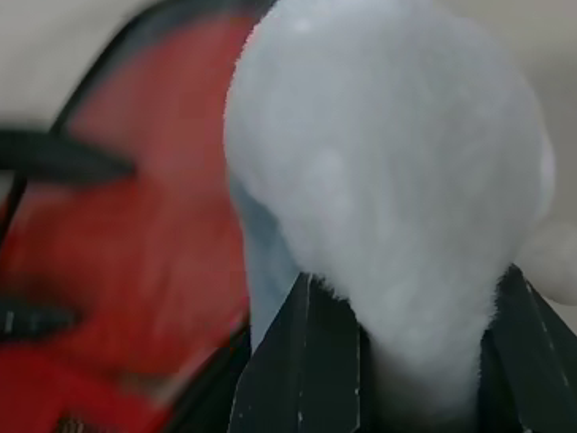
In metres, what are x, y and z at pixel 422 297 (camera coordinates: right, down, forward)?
(0.013, 0.008, 0.063)

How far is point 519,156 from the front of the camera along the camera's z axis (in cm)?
6.7

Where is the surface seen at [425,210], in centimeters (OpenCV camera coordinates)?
(1.4, -0.1, 6.3)

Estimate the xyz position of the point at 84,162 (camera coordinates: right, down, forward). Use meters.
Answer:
(-0.072, -0.019, 0.226)

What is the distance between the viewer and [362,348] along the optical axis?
2.44 inches

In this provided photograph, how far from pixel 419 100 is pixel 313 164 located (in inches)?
0.51

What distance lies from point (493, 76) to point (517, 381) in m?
0.032

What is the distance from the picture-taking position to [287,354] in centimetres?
6.2

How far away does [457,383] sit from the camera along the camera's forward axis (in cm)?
6.3

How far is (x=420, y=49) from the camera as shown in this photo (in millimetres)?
67

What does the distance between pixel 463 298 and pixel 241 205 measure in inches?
1.38

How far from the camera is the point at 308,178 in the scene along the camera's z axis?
0.068 meters

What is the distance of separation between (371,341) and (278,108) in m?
0.029

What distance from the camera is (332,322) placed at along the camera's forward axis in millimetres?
63

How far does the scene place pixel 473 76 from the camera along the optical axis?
0.218 feet

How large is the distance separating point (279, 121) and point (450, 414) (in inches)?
1.46

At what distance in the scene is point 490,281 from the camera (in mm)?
65

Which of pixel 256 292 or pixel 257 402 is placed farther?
pixel 256 292
